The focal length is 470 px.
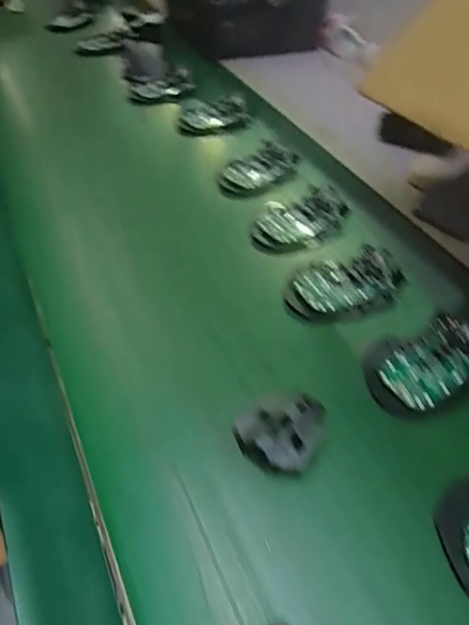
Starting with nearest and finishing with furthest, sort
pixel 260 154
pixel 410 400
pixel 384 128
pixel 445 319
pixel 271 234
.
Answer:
1. pixel 410 400
2. pixel 445 319
3. pixel 271 234
4. pixel 260 154
5. pixel 384 128

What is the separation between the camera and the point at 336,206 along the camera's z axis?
50.3cm

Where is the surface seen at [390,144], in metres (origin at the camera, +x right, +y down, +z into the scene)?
(0.205, -0.221, 0.617)

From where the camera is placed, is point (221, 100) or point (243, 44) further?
point (243, 44)

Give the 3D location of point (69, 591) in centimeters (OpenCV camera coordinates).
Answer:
(-9.4, 15.9, 26.7)

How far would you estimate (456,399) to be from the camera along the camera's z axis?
36.3cm

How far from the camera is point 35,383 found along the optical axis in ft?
1.185

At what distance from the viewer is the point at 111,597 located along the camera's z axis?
0.265 meters

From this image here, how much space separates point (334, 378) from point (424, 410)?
0.262 feet

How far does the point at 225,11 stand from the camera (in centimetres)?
78.7

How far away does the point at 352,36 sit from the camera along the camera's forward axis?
80.5 centimetres

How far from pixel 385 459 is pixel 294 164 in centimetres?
35.4

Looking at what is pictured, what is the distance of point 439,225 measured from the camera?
51.4 cm

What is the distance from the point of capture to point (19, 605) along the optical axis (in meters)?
0.265

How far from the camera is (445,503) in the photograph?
0.309 m

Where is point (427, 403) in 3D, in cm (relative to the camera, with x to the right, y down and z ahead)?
(14.5, 6.8, 35.4)

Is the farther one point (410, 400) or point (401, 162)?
point (401, 162)

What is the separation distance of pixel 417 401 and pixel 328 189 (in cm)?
25.5

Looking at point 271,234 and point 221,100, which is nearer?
point 271,234

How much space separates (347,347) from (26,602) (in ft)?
0.935

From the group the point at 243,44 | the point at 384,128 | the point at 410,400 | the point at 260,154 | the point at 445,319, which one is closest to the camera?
the point at 410,400

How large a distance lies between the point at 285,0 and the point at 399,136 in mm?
417

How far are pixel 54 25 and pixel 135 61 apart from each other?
0.247 m
